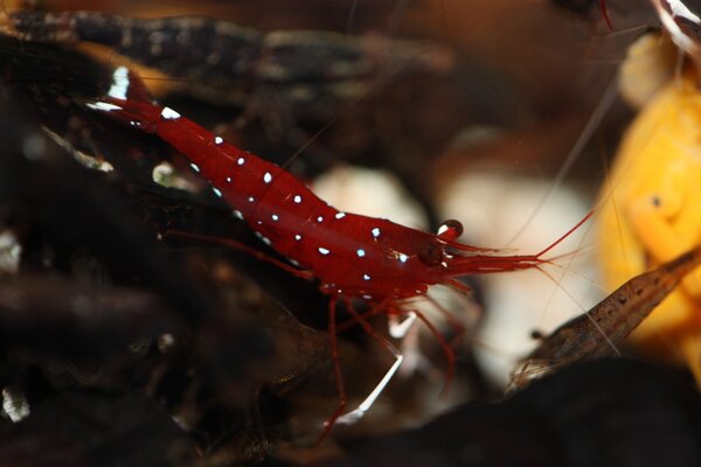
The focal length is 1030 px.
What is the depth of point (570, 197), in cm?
5.0
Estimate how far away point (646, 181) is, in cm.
4.4
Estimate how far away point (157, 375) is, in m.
0.04
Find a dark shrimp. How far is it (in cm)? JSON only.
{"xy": [318, 228], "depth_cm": 4.2}
